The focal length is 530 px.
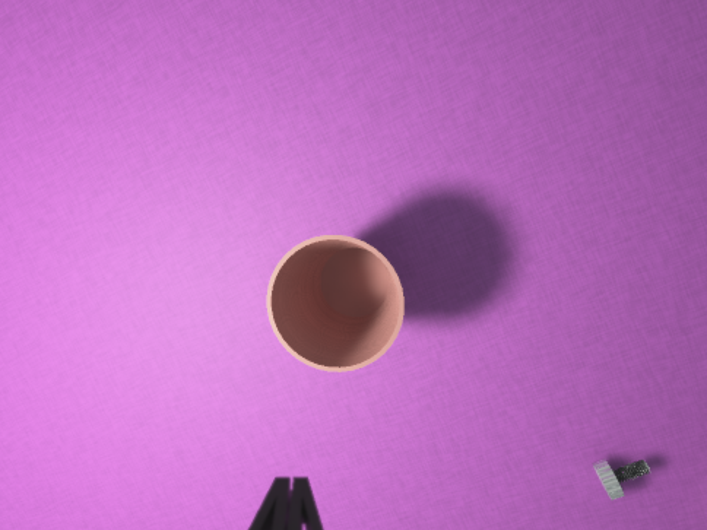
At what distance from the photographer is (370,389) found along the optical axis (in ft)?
1.454

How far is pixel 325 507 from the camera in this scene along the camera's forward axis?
46.3 cm

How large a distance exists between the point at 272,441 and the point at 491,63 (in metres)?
0.353

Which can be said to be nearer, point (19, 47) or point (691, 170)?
point (691, 170)

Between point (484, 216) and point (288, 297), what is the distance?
162 millimetres

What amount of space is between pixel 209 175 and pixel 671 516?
460mm

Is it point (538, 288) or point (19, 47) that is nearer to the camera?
point (538, 288)

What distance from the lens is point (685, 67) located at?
0.383m

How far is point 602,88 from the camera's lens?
0.392m

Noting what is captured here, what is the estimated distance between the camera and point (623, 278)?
405mm

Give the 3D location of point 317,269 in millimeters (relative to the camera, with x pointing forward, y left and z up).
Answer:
(420, 28, -4)

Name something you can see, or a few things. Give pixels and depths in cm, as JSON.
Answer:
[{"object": "bolt", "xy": [618, 475], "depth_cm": 40.5}, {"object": "cup", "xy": [335, 302], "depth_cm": 43.5}]

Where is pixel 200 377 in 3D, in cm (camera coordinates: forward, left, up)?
(46.4, 13.6, -10.0)

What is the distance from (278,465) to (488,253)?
0.846 feet

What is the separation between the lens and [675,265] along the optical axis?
39.9 cm

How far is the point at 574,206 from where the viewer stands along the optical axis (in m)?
0.404

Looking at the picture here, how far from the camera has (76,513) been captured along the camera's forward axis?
0.502 metres
